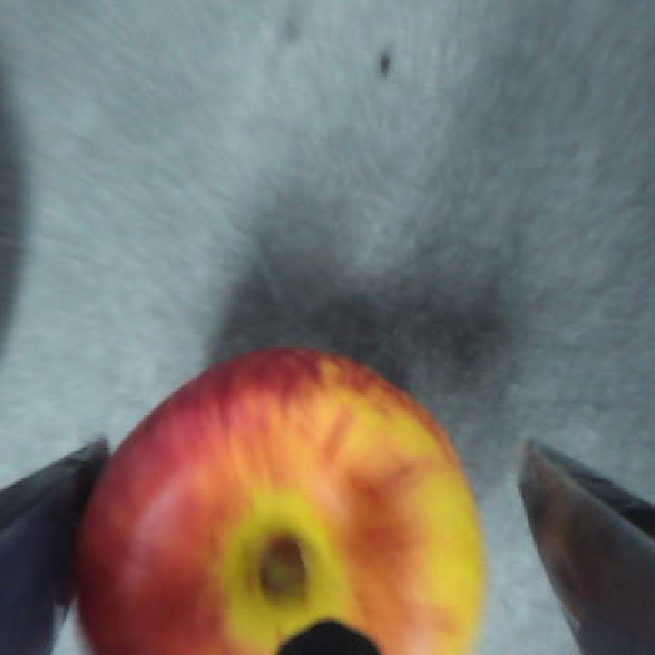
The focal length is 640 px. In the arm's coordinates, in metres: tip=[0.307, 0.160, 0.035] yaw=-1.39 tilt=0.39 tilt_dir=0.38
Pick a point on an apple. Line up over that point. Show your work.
Apple: pixel (288, 495)
Spot straight below the gripper: (317, 457)
Gap right in the picture ~ -0.001 m
Gap up in the picture ~ 0.001 m
Picture right, in the arm's axes = (cos(yaw), sin(yaw)) = (cos(-1.39), sin(-1.39)) = (0.180, -0.984)
Picture up, in the arm's axes = (-sin(yaw), cos(yaw)) = (0.984, 0.180)
Move = gap right * picture right + gap up * picture up = -0.001 * (0.180, -0.984) + 0.001 * (0.984, 0.180) = (0.001, 0.001) m
Target = tip + move = (0.307, 0.160) + (0.001, 0.001) = (0.308, 0.161) m
Distance to move = sqrt(0.001**2 + 0.001**2) = 0.001 m
Lined up already (within 0.02 m)? 0.001 < 0.02, so yes
